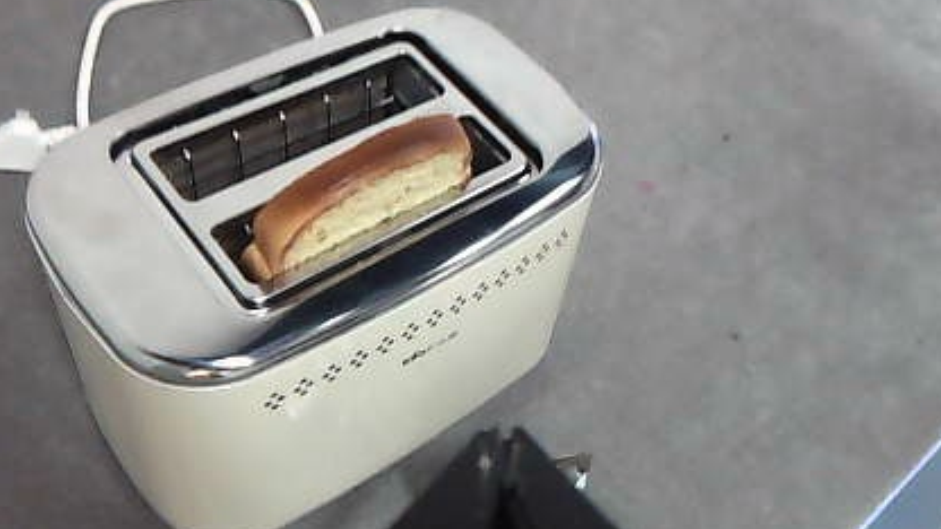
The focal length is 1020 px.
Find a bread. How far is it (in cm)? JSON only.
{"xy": [417, 161], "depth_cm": 41.7}
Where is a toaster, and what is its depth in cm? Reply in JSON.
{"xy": [245, 399], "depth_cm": 40.3}
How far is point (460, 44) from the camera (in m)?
0.52
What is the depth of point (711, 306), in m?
0.67
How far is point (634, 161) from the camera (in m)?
0.74
